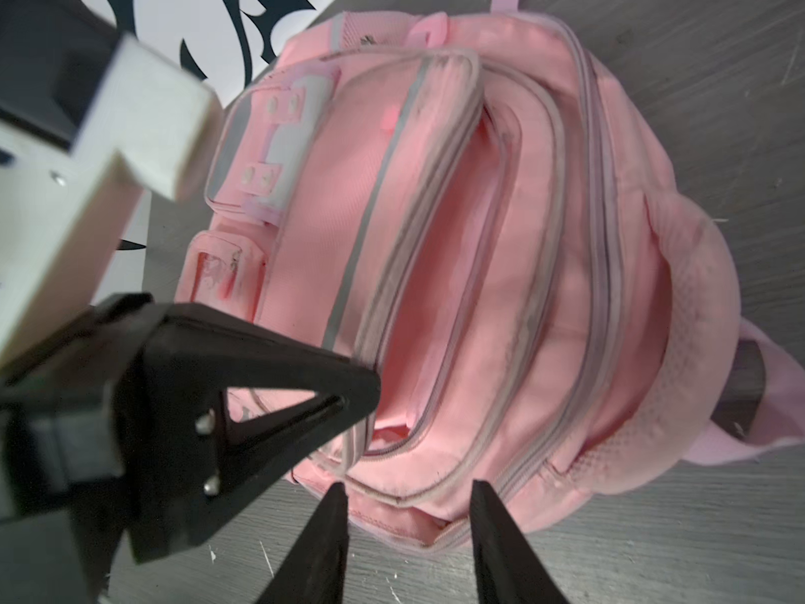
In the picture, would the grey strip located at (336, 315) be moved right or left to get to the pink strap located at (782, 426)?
right

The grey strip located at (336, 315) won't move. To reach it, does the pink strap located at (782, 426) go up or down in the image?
up

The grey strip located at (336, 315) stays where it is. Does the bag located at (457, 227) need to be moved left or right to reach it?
left

